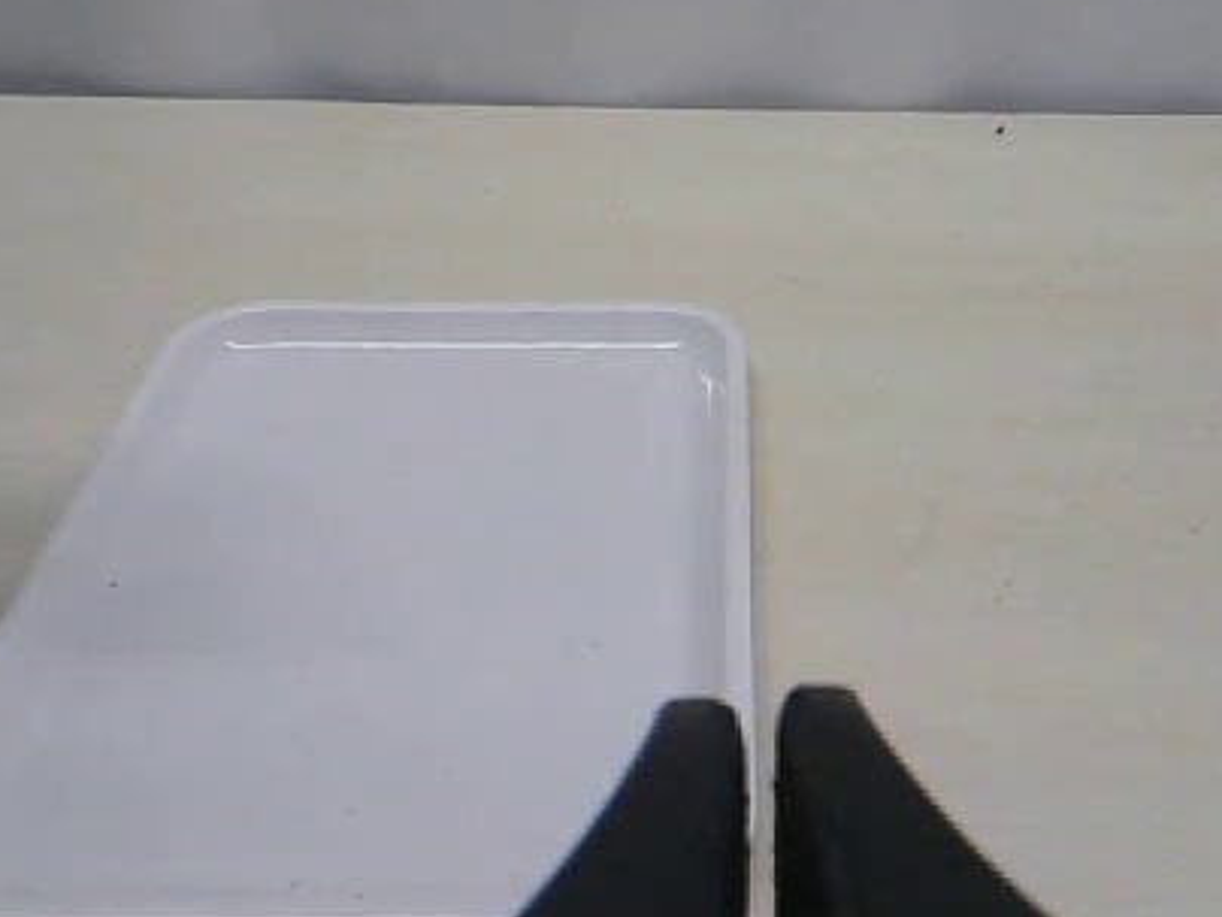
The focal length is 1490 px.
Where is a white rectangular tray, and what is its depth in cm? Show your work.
Location: (355, 621)
Endpoints: (1, 623), (748, 623)
Apparent size = 748 − 1 = 747 px
Real size ≈ 20.2 cm
Depth = focal length × real size ÷ apparent size = 1490 × 20.2 ÷ 747 = 40.3 cm
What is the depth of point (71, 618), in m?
0.412
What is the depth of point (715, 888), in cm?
8.5
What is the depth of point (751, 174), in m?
0.669
